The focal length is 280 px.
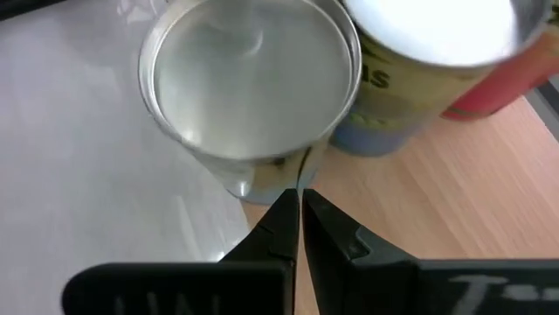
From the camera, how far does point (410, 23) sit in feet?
0.304

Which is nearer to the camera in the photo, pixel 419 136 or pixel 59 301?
pixel 419 136

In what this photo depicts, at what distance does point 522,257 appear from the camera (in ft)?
0.527

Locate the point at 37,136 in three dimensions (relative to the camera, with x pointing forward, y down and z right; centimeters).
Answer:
(35.4, -2.6, -30.4)

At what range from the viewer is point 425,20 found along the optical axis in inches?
3.66

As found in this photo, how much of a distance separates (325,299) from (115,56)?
0.427 m

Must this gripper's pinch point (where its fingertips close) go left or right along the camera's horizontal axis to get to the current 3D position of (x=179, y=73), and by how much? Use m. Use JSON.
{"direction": "left", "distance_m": 0.045}

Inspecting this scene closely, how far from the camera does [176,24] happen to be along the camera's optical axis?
0.098 meters

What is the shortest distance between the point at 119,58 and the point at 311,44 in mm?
379

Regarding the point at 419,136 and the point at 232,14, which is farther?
the point at 419,136

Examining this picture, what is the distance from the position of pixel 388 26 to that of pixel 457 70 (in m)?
0.026

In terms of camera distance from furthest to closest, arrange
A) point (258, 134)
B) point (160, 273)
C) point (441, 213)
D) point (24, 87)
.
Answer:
1. point (24, 87)
2. point (441, 213)
3. point (258, 134)
4. point (160, 273)

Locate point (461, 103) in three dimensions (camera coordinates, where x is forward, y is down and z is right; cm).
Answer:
(16.5, -3.2, 10.7)

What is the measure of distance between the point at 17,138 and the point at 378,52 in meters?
0.447

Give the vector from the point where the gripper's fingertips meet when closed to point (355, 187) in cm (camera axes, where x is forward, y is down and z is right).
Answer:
(6.6, 0.0, 3.7)

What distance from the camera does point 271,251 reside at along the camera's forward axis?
62mm

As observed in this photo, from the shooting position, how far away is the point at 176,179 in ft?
1.088

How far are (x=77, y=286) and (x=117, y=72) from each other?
0.414 metres

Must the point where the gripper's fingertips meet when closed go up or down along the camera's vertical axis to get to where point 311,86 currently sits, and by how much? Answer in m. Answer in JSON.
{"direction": "up", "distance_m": 0.042}

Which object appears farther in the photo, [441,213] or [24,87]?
[24,87]

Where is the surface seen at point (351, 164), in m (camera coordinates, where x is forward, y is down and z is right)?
(0.179, 0.005, 0.046)

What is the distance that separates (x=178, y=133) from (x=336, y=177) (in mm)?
110

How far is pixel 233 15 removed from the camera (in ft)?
0.316

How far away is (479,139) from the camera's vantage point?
7.08 inches

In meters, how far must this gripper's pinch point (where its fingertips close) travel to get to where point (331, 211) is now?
0.025

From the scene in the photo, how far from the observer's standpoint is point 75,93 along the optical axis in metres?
0.370

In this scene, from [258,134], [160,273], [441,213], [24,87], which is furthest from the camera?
[24,87]
